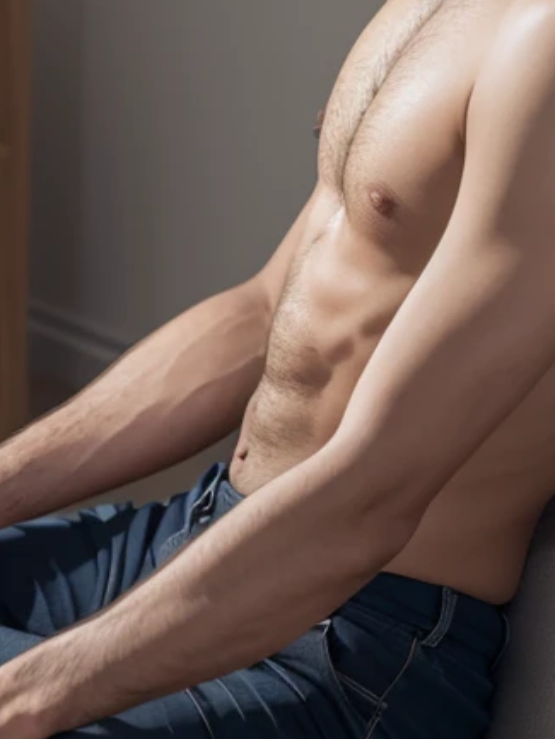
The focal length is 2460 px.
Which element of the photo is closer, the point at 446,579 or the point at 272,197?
the point at 446,579

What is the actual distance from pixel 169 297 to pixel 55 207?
0.30 meters

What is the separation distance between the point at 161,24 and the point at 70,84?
23 centimetres

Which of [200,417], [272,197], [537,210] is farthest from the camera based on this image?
[272,197]

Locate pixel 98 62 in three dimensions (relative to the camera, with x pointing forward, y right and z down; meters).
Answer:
(3.61, -0.26, -0.45)

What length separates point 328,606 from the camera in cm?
175

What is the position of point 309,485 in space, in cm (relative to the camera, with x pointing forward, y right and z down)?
(171, 2, 8)

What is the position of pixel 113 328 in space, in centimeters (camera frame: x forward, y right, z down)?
(365, -24, -6)

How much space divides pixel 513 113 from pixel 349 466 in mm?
267

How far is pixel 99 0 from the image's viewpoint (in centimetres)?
359

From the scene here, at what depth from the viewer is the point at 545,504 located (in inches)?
76.8

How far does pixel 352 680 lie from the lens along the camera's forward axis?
1.85 meters

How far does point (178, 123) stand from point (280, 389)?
1.57 metres

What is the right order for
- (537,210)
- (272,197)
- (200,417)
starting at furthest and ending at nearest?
(272,197)
(200,417)
(537,210)

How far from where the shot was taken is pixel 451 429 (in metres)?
1.69

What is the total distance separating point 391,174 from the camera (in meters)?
1.84

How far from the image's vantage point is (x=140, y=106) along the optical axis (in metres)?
3.55

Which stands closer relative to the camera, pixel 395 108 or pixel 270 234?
pixel 395 108

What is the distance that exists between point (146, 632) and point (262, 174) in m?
1.69

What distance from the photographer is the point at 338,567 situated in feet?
5.65

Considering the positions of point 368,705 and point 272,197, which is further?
point 272,197

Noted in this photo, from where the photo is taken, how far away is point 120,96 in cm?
358

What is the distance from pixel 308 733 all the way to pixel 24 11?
1.61m
